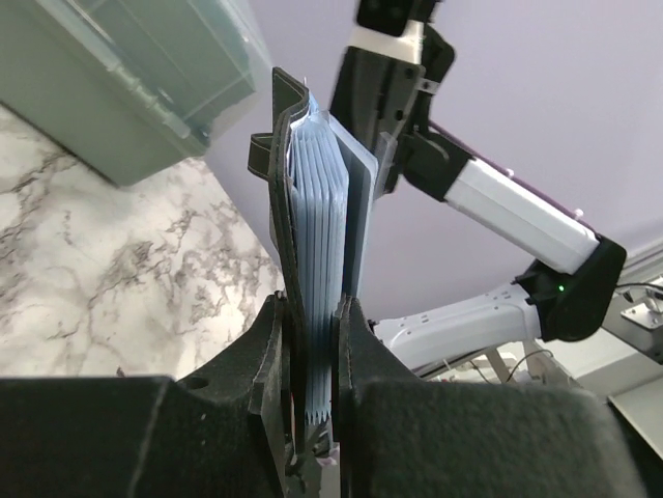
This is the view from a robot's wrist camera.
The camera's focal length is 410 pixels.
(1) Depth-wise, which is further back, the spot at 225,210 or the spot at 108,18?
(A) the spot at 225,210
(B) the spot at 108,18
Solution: A
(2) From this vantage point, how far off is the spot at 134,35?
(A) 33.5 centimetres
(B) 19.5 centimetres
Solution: A
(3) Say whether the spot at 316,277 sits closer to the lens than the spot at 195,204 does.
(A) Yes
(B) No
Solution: A
